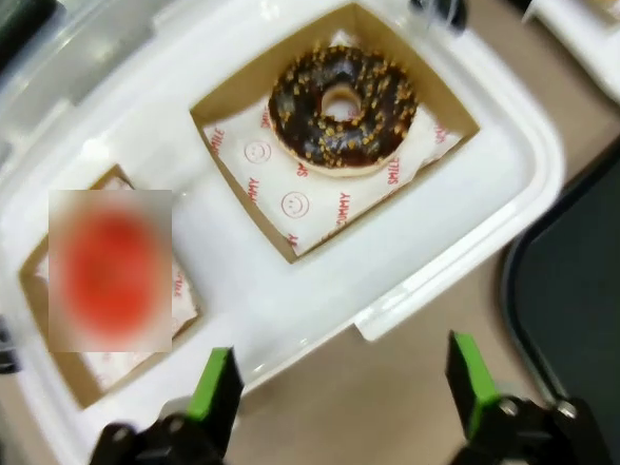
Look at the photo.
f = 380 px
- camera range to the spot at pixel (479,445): 3 inches
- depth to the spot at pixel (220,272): 10 inches
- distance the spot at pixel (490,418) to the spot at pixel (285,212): 7 inches
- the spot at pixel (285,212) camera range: 10 inches
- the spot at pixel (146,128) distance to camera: 11 inches
